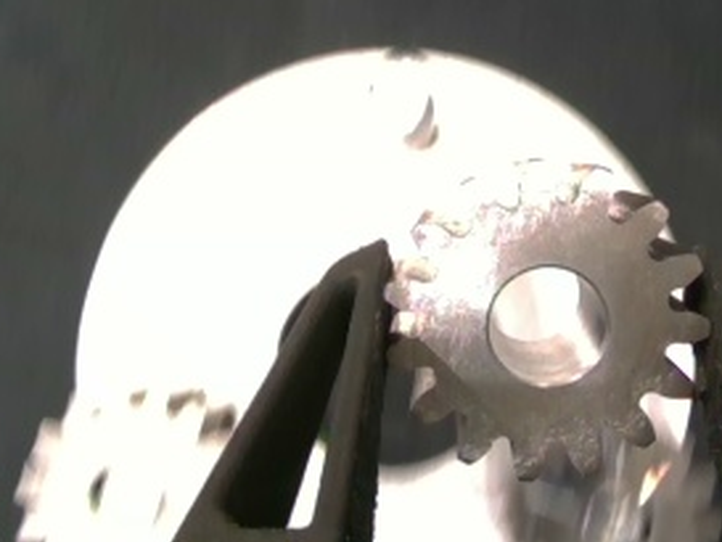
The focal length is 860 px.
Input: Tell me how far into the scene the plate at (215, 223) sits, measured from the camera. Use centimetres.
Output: about 19 cm
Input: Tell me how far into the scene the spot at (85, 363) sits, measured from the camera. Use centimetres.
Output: about 18 cm
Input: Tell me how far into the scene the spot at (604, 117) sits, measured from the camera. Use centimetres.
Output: about 20 cm
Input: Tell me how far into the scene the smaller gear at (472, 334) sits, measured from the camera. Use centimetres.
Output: about 11 cm
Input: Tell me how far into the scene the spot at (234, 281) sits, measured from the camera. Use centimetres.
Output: about 19 cm
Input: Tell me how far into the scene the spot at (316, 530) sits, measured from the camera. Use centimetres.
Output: about 8 cm
